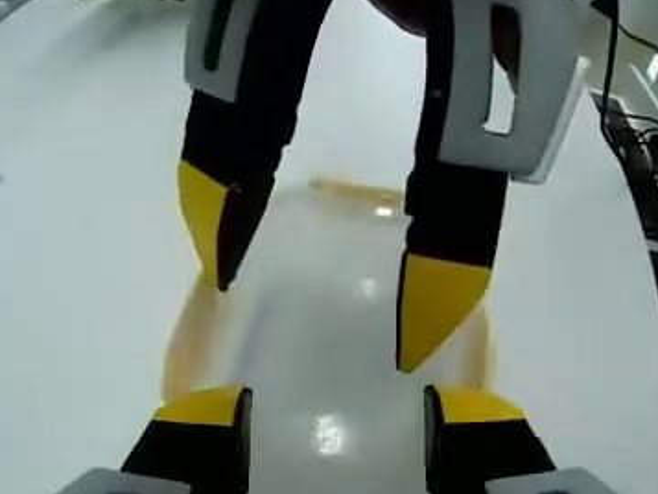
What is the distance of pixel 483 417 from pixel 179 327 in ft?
0.63

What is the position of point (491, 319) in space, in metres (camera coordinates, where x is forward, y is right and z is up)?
(0.226, 0.100, -0.047)

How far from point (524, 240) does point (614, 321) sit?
0.09 m

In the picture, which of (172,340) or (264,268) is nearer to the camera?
(172,340)

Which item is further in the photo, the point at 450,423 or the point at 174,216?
the point at 174,216

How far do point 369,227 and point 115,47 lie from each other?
1.462ft

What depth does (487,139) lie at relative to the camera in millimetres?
73

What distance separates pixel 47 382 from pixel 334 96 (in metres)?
0.34

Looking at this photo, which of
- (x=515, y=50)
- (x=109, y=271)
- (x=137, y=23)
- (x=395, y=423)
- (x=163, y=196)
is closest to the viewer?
(x=515, y=50)

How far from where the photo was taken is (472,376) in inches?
8.16

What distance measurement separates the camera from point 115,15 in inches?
19.54

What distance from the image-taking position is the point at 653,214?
0.37m

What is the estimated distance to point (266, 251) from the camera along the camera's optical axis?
25.6 cm

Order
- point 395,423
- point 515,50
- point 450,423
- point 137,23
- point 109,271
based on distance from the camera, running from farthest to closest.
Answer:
point 137,23 → point 109,271 → point 395,423 → point 450,423 → point 515,50

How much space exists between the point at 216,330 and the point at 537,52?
21.7 cm

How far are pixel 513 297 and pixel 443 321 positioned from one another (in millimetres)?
163

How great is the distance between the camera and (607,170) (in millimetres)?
293

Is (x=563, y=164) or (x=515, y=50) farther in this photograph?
(x=563, y=164)

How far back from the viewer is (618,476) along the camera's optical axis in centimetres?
16.0

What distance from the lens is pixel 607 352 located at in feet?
0.68

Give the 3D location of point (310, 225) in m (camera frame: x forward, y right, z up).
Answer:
(0.266, -0.013, 0.014)

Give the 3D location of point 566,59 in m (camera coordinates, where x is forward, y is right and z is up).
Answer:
(0.059, 0.046, 0.036)

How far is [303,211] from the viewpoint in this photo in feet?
0.90
